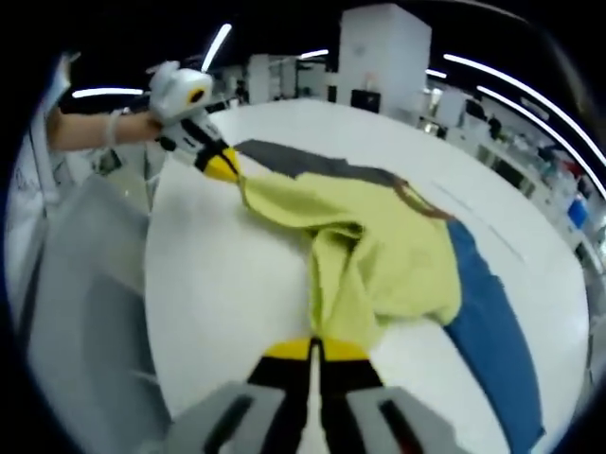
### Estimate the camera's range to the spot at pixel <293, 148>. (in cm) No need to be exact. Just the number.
48

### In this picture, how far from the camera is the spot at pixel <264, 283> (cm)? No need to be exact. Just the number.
20

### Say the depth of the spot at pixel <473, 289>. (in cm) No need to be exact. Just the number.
19

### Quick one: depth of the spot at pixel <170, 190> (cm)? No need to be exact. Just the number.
35

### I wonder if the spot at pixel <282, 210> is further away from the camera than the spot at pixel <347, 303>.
Yes

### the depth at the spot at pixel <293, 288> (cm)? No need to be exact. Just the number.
20

